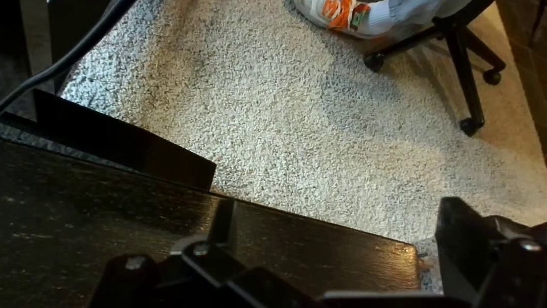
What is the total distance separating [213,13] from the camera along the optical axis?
0.982 m

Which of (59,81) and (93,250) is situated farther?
(59,81)

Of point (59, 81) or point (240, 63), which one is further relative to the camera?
point (240, 63)

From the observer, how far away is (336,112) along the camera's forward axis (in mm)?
1016

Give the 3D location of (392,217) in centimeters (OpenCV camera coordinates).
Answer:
(29.9, 15.9, 94.1)

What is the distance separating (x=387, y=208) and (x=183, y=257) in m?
0.896

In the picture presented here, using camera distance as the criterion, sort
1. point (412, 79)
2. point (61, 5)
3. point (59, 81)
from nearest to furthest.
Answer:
1. point (59, 81)
2. point (61, 5)
3. point (412, 79)

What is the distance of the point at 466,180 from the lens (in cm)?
113.2

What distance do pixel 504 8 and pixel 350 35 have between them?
1.179 meters

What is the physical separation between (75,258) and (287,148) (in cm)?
67.7

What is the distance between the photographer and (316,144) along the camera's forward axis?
94.0cm

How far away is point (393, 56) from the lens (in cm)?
124.0

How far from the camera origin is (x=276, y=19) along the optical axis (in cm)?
106.7

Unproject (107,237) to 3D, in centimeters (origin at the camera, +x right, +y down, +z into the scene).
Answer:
(-11.6, 5.8, 25.8)

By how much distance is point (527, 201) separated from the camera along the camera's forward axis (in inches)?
48.27

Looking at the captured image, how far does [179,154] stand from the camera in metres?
0.623

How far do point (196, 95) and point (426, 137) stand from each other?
27.50 inches

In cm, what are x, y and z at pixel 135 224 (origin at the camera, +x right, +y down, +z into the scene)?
(-10.0, 5.2, 27.0)

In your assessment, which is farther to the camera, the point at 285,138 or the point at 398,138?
the point at 398,138

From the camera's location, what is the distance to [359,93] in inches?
42.84

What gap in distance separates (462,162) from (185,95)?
85.7 centimetres

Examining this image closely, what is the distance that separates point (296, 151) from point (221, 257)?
2.612 ft

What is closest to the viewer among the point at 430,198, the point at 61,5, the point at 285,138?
the point at 61,5
